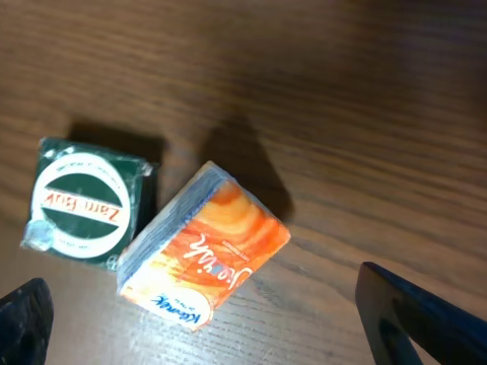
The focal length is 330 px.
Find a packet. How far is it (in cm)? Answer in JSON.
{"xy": [214, 233], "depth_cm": 14.5}
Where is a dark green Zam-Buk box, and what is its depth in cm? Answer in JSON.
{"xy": [90, 180], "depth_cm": 17.3}
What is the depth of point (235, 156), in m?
0.184
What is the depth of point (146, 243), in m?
0.155
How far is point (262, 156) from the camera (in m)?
0.182
